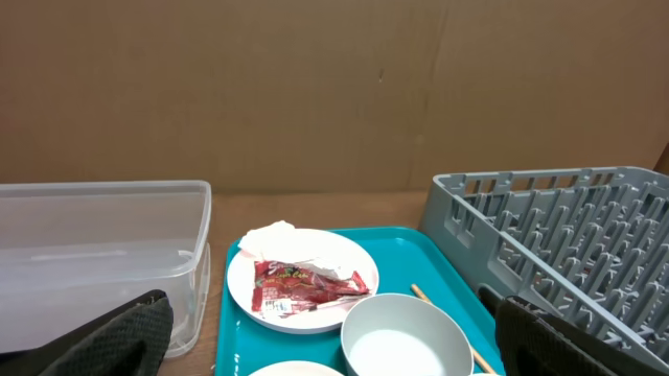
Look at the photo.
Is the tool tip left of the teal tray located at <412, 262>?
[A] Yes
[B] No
A
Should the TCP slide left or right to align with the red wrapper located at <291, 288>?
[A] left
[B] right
A
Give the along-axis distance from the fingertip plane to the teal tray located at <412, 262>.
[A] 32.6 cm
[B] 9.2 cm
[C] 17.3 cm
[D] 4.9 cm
A
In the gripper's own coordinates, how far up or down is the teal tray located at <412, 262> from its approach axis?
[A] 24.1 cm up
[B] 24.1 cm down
B
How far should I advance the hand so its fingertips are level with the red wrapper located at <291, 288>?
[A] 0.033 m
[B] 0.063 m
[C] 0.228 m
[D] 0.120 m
C
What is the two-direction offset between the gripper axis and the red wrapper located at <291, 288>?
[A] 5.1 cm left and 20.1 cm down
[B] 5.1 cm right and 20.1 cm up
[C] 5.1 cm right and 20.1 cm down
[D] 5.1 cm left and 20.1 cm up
A
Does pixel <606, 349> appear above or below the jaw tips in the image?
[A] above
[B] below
B
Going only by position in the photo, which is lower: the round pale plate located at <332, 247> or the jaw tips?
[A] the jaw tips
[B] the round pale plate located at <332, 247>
A
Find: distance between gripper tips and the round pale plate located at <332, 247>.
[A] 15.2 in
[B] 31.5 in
A
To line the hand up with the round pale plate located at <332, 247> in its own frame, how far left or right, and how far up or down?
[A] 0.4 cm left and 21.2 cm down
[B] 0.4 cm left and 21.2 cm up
A
